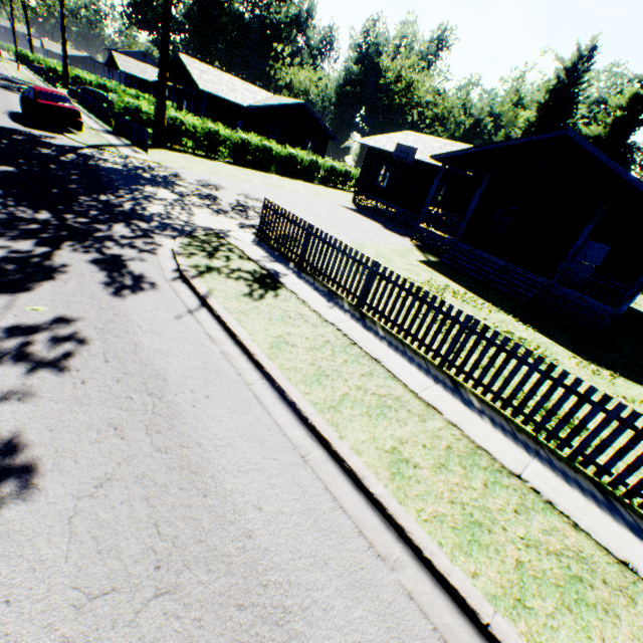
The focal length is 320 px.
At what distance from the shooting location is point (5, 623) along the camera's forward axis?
2045mm

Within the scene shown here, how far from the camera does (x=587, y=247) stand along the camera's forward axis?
56.4ft

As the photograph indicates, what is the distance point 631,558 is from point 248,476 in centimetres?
463

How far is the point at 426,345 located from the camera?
269 inches

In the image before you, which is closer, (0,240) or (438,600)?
(438,600)

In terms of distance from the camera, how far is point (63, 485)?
9.21ft

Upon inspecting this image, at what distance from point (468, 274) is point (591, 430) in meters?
11.9

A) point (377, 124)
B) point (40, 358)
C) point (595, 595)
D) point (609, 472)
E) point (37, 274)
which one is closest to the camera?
point (595, 595)

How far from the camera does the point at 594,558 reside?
366 cm

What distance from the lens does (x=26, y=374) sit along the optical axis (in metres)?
3.66

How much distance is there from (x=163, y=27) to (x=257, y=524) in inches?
1038

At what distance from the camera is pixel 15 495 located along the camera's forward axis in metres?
2.64

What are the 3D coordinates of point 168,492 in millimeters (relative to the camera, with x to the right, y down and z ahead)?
(-1437, 1607, 3016)

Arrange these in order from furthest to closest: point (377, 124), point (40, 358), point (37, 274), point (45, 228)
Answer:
point (377, 124) → point (45, 228) → point (37, 274) → point (40, 358)

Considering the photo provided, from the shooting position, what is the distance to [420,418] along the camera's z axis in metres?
4.90

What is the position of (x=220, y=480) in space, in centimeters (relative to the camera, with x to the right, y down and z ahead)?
(-103, 162, 327)

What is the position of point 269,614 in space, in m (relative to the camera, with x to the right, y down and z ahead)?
(-0.40, 2.26, 2.48)

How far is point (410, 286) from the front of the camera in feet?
22.7

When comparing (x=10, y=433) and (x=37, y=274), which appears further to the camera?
(x=37, y=274)

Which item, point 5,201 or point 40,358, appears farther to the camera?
point 5,201

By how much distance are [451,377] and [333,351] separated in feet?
8.01

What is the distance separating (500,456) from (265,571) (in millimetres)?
3682

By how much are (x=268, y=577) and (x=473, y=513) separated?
2.41m
